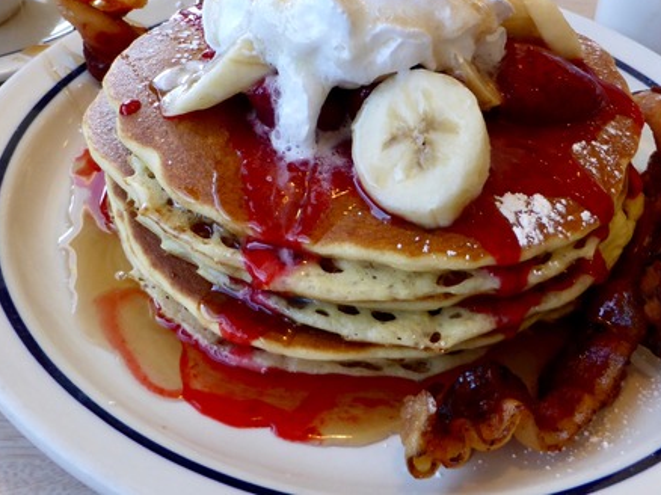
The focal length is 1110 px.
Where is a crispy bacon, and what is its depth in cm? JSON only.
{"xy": [624, 310], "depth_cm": 25.8}
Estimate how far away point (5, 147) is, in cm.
29.2
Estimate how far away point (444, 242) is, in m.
0.24
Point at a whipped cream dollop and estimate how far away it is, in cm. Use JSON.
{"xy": [350, 12], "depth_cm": 23.9}
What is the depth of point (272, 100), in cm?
25.2
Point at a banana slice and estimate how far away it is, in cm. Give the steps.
Pixel: (421, 147)
Opposite edges: (408, 71), (435, 227)
Span in the image = √((435 - 408)² + (227 - 71)²) = 158 px
Physical span ≈ 3.4 cm
Distance = focal length × physical span / span in the image = 1110 × 3.4 / 158 = 23.9 cm
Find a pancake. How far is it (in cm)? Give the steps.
Pixel: (341, 236)
Opposite edges: (110, 204), (608, 263)
Span in the image = √((608 - 110)² + (263 - 204)²) = 501 px
Physical span ≈ 11.5 cm
Distance = focal length × physical span / span in the image = 1110 × 11.5 / 501 = 25.5 cm
